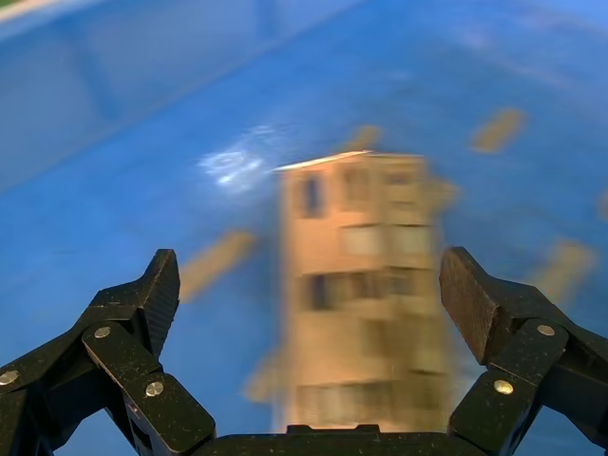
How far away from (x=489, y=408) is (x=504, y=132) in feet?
0.729

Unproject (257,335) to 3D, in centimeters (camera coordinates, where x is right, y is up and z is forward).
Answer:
(-2.2, -5.0, 19.2)

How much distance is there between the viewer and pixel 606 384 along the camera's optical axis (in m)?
0.096

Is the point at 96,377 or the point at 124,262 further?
the point at 124,262

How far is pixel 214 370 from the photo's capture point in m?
0.183

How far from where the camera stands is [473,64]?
30.1cm

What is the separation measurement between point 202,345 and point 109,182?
120 mm

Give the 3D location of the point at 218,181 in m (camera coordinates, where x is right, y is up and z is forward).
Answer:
(-0.051, 0.027, 0.243)

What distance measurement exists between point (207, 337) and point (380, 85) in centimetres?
20.5

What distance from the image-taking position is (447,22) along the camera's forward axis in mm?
330

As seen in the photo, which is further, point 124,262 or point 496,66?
point 496,66

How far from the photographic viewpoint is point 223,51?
0.280m

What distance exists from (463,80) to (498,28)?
0.073m

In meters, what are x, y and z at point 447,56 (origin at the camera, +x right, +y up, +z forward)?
(0.104, 0.124, 0.306)

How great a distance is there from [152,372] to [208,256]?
5.06 inches

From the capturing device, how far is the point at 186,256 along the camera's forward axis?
0.215m

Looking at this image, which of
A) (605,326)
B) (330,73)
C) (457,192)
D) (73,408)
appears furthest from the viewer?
(330,73)

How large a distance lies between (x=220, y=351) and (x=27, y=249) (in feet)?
0.412

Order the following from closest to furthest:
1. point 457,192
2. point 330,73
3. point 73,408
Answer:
point 73,408
point 457,192
point 330,73

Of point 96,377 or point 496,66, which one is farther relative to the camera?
point 496,66

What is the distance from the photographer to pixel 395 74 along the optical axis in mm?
296

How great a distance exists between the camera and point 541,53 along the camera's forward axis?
1.001ft

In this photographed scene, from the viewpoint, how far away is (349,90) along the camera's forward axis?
0.943ft
